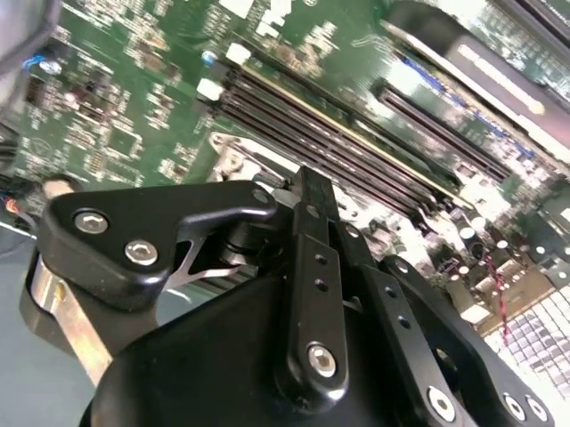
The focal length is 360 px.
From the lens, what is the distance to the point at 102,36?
165 mm

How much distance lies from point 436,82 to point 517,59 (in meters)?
0.040

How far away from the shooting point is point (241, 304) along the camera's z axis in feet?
0.248

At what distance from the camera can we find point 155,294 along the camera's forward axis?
7.2 cm

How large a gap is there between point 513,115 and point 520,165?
0.107 metres

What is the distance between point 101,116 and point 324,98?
11.3 cm

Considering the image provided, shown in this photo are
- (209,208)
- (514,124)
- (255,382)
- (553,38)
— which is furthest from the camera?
(553,38)

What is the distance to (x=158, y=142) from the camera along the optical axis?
0.196 m

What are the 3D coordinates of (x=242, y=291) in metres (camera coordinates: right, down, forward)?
(-0.009, 0.018, 0.080)

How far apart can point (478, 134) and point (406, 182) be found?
0.045 m

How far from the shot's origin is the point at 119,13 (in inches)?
6.28

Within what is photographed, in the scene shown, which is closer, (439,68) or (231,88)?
(439,68)

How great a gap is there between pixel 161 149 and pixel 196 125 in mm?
26

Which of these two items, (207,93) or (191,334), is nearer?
(191,334)

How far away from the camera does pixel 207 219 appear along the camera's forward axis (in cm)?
9.4

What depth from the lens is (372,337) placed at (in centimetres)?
8.1

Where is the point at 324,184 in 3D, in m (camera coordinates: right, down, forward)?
(0.017, -0.011, 0.148)

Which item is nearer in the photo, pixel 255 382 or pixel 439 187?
pixel 255 382

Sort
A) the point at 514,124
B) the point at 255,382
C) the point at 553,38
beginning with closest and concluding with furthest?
the point at 255,382, the point at 514,124, the point at 553,38

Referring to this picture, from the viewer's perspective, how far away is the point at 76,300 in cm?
6.8

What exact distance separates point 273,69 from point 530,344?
28.7 cm

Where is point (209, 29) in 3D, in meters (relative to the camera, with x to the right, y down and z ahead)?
(-0.034, -0.084, 0.163)

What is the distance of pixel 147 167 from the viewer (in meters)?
0.205
